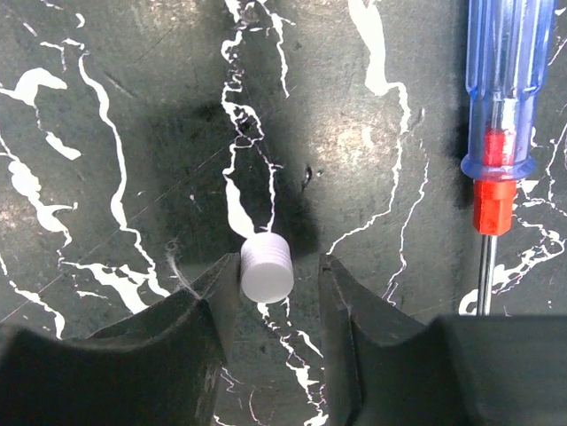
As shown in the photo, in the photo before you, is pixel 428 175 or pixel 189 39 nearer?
pixel 189 39

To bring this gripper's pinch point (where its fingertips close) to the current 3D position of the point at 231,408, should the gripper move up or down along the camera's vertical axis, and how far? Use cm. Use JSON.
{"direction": "down", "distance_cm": 8.5}

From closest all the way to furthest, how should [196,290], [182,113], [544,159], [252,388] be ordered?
1. [196,290]
2. [182,113]
3. [544,159]
4. [252,388]

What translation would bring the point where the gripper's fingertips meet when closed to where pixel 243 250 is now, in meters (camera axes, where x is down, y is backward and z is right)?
(-0.004, -0.003, -0.013)

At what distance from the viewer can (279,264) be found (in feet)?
0.458

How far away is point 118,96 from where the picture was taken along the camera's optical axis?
0.126 metres

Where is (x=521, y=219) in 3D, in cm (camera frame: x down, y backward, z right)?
(0.3, -16.4, 10.5)

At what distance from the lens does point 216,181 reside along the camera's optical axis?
14.3cm

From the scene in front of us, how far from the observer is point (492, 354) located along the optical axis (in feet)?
0.102

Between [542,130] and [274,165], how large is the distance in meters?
0.105

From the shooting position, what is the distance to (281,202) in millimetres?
150

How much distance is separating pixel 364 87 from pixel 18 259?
0.477 feet

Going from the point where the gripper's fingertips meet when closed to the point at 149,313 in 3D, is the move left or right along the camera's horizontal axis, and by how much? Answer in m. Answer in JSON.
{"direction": "left", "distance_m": 0.028}

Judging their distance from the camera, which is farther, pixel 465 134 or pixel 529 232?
pixel 529 232

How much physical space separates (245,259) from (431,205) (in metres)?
0.079

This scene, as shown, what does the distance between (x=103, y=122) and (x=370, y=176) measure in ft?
0.317

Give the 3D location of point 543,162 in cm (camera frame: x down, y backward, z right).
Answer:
(-2.0, -15.2, 10.6)

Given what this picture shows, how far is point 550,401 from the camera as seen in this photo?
29mm

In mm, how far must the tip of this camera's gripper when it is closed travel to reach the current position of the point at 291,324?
46

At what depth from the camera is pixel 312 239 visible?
0.159m

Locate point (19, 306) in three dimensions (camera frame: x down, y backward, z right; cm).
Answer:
(3.9, -16.1, -10.9)

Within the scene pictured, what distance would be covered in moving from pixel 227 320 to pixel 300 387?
0.103 metres

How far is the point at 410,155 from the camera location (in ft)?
0.476

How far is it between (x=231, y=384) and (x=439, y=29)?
0.596ft

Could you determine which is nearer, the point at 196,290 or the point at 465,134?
the point at 196,290

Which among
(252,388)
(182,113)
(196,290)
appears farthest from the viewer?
(252,388)

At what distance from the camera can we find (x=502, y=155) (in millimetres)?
128
